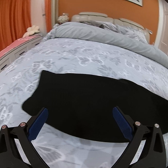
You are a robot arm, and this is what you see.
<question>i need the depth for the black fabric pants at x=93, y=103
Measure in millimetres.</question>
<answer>217 mm</answer>
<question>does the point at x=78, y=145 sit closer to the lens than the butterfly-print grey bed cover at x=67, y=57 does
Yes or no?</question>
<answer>yes</answer>
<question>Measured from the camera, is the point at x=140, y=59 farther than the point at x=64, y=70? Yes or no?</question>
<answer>yes</answer>
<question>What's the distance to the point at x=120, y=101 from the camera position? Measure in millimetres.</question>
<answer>229 mm</answer>
